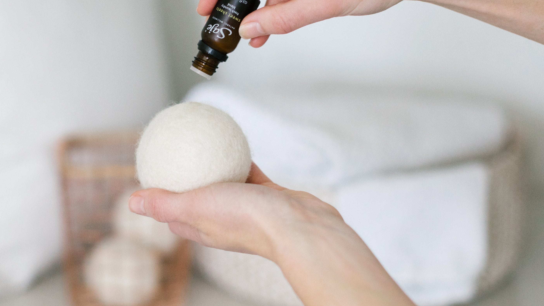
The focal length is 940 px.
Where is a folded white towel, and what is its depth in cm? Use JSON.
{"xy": [357, 131], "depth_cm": 93.9}
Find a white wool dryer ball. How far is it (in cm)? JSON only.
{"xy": [192, 149], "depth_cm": 68.4}
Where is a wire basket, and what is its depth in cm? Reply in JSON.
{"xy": [94, 219], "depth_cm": 95.7}
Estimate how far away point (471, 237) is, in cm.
89.8
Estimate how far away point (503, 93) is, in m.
1.194
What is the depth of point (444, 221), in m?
0.902
